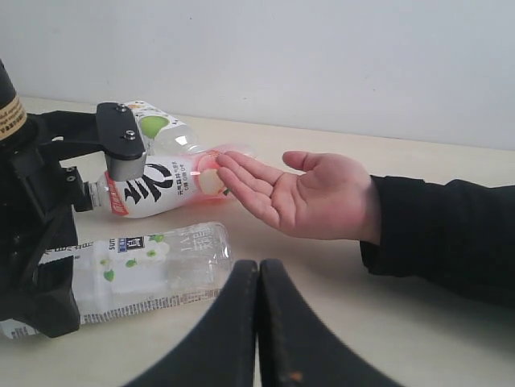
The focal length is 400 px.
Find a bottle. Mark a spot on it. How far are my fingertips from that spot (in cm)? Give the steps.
Where the fingertips would meet: pixel (261, 290), depth ≈ 12.0 cm
Bottle: pixel (137, 274), depth ≈ 31.8 cm
Forward = object depth − fingertip depth = 31.8 − 12.0 = 19.8 cm
Right of the fingertips ≈ -9.6 cm
Down from the fingertips ≈ 4.3 cm
Total distance = √(forward² + right² + down²) = √(19.8² + (-9.6)² + 4.3²) = 22.4 cm
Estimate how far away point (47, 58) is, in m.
0.708
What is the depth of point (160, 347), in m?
0.317
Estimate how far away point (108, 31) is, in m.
0.663
